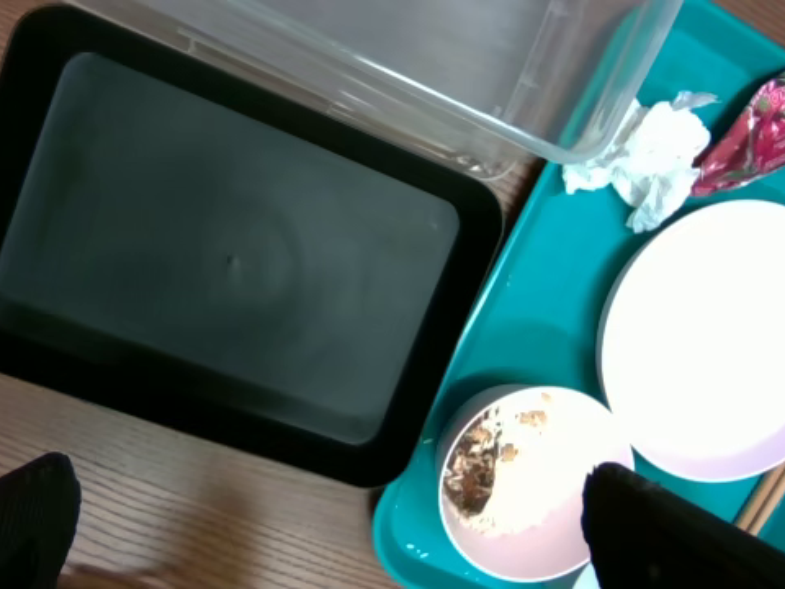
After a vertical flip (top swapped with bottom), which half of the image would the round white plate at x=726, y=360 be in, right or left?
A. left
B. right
B
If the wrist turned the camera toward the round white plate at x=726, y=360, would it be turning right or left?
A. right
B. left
A
